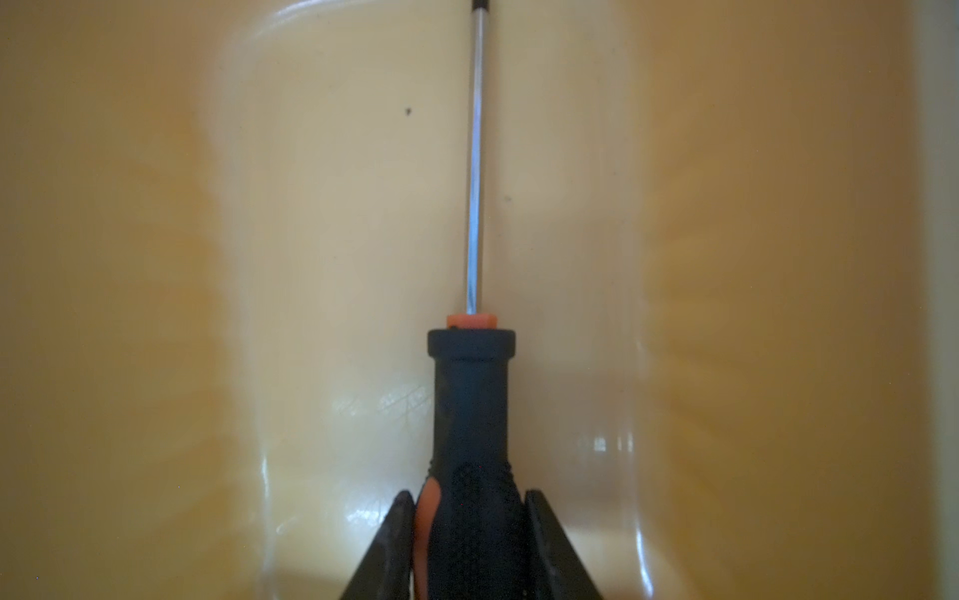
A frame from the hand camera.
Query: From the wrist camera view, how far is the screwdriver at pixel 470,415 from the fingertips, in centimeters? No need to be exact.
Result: ~3 cm
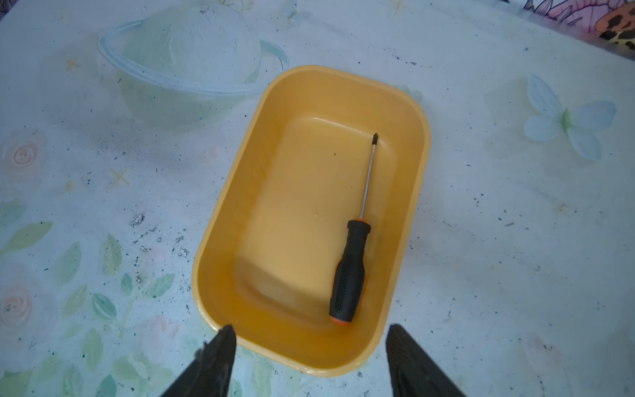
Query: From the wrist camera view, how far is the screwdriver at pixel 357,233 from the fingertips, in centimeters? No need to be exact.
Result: ~15 cm
